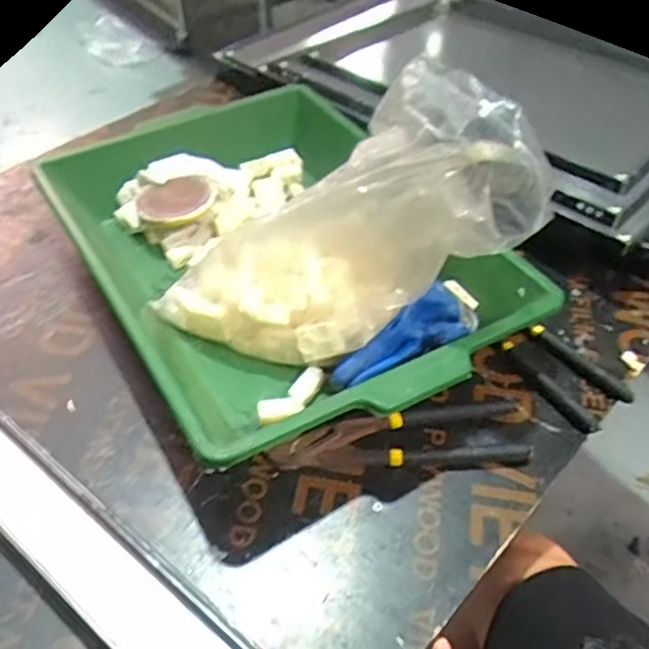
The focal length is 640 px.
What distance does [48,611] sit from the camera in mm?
486

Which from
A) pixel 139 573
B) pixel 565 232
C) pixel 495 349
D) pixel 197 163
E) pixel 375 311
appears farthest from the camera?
pixel 197 163

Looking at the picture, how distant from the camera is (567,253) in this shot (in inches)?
29.77

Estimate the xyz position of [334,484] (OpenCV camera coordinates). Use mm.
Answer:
(8, 139, 556)

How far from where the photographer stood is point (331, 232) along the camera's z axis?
1.966ft

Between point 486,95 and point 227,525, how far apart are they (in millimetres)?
398

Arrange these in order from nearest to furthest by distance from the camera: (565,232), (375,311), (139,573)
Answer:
1. (139,573)
2. (375,311)
3. (565,232)

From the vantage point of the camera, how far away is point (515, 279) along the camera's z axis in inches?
25.30

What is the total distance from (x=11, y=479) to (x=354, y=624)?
0.299 m

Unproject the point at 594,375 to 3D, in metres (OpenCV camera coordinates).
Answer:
(0.266, 0.050, 0.631)

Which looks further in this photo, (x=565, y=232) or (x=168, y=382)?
(x=565, y=232)

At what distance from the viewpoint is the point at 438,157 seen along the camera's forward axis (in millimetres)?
508

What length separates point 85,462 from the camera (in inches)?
22.37

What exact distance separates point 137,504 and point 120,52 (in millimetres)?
2444

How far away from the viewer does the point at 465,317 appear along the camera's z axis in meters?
0.633

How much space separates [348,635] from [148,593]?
0.151m

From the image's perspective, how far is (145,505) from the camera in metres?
0.540

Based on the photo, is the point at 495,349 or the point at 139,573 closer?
the point at 139,573

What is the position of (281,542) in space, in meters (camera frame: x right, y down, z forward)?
(-0.035, 0.177, 0.522)

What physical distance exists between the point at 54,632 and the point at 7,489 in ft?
0.389

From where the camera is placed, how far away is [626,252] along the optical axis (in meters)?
0.695

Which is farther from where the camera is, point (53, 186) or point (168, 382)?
point (53, 186)

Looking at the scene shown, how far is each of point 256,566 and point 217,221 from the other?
41.6cm
